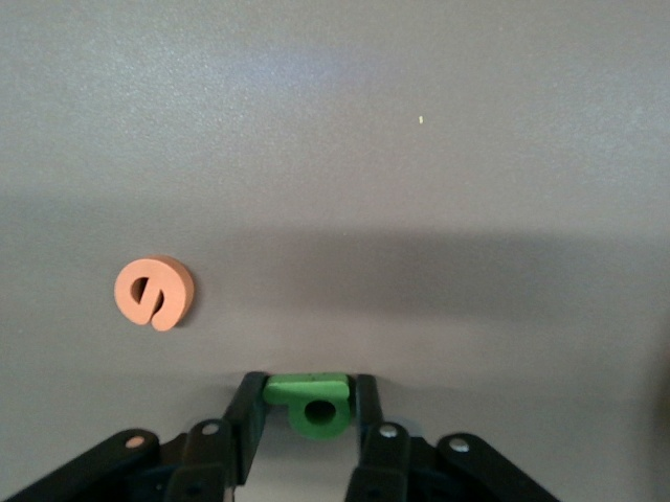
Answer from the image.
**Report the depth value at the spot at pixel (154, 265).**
~0.141 m.

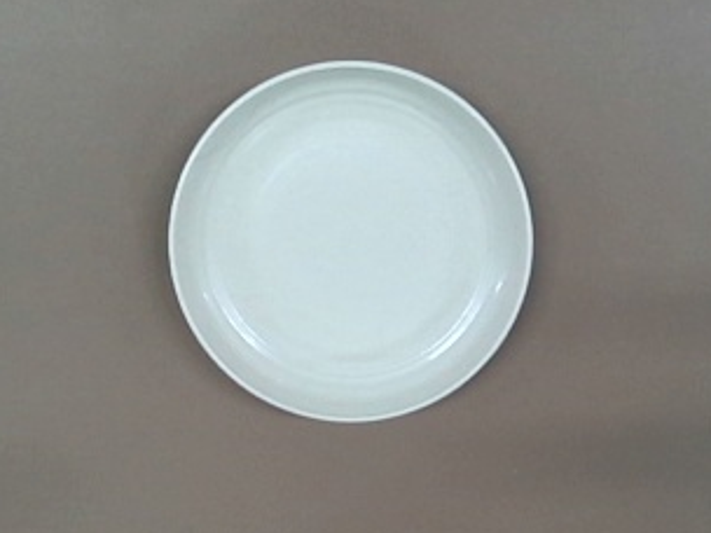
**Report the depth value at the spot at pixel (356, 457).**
~0.544 m.

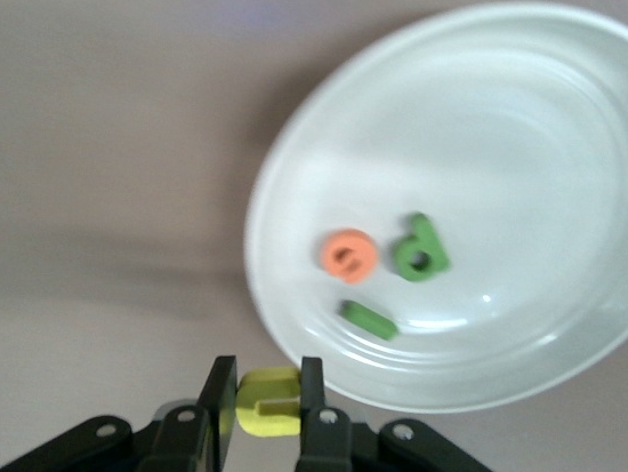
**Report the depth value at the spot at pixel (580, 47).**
~0.165 m.

